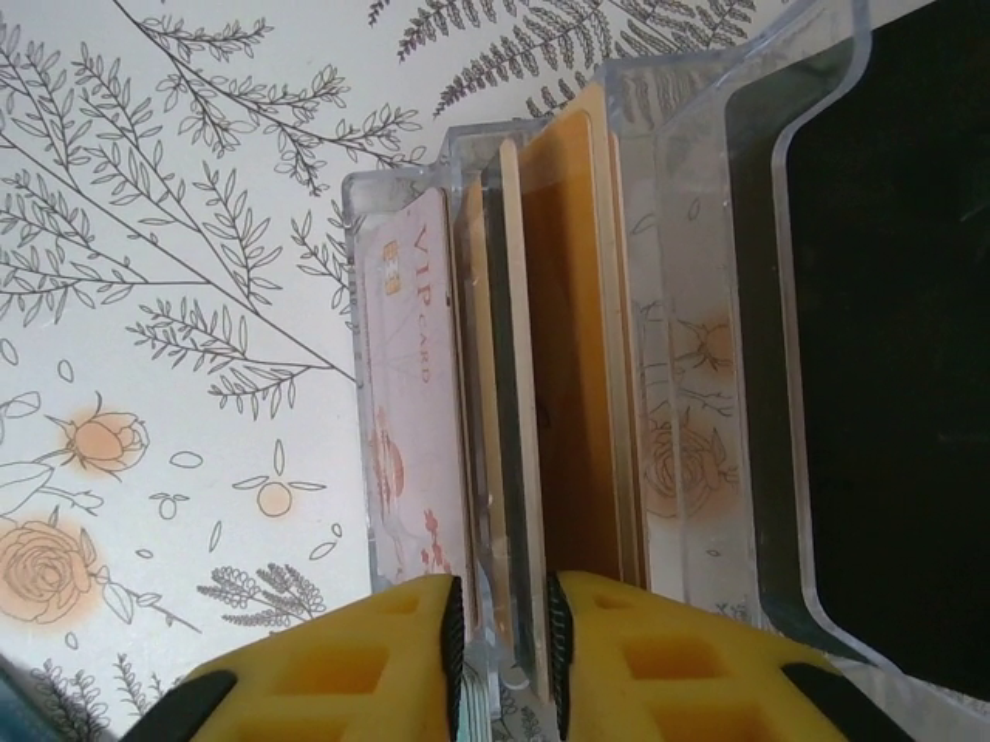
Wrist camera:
Q: If the gold card @ column 576, row 340 were moved slightly rightward in the frame, would it get farther from the pink VIP card @ column 415, row 433 in the image?
A: yes
Q: Facing the camera, which way do I nudge the gold card @ column 576, row 340 so it gets nearer the pink VIP card @ column 415, row 433, my right or left?
A: right
